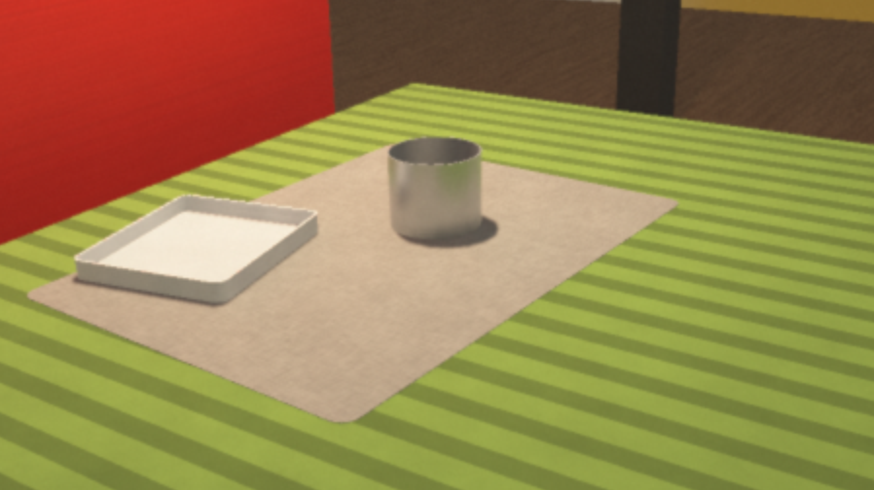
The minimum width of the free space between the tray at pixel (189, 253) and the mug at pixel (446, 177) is 0.076 metres.
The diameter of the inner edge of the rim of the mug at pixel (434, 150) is 0.094 metres.
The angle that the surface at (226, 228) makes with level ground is 0 degrees.
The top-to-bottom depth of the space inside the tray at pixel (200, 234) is 0.018 metres.
